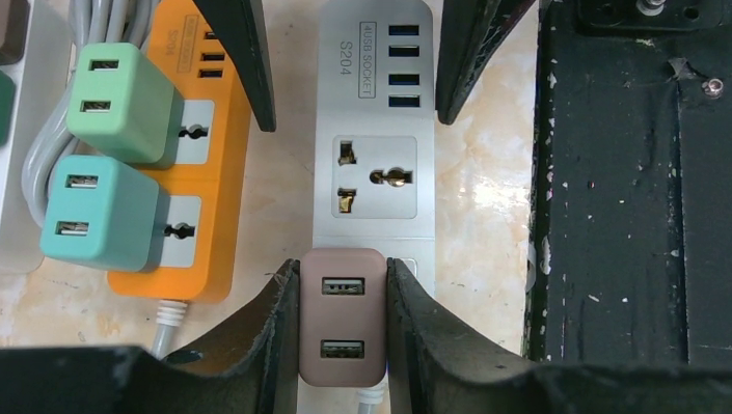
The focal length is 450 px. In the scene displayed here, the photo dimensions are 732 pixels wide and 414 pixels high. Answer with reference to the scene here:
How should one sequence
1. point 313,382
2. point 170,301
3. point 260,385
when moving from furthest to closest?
1. point 170,301
2. point 313,382
3. point 260,385

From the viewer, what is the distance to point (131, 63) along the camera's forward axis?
0.173m

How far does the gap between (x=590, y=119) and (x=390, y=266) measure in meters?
0.160

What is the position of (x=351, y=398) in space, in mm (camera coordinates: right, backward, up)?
(-7, -210, -91)

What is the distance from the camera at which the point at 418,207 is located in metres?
0.177

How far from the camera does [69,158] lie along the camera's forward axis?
6.39 inches

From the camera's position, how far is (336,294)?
0.420ft

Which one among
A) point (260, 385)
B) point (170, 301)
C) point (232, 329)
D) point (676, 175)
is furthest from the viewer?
point (676, 175)

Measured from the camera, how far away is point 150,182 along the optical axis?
18.5cm

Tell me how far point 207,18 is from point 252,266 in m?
0.131

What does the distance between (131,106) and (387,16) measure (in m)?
0.110

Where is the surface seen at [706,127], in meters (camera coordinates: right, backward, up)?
(0.169, -0.229, 0.040)

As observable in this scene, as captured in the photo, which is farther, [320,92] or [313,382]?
[320,92]

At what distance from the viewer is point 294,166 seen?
9.45 inches

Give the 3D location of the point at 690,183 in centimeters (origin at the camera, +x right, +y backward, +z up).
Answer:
(15.7, -22.3, 1.1)

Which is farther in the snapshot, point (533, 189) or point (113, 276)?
point (533, 189)

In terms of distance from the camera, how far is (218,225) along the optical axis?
0.206m

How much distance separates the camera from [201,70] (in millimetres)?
222

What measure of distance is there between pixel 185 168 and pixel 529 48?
19.2 cm

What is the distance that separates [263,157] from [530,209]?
0.464 feet

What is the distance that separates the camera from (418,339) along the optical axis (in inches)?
3.31

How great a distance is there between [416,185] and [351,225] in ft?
0.100

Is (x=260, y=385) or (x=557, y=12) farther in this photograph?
(x=557, y=12)
